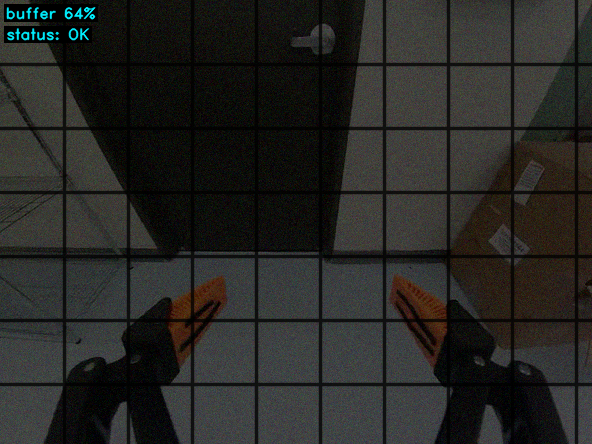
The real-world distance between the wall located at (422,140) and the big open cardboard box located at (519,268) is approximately 59.2 cm.
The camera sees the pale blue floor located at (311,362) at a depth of 83.5 cm.
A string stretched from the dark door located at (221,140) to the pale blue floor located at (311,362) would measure 95.2 cm.
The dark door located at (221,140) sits 90.9 cm from the camera.
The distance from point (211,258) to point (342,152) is 90.6 cm.
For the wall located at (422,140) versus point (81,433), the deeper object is the wall located at (422,140).
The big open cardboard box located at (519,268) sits 79.0 cm from the camera.
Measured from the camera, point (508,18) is 60.4 cm away.
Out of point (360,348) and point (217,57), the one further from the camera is point (360,348).
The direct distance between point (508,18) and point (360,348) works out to 118.0 cm.
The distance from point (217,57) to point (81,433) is 96.1 cm.
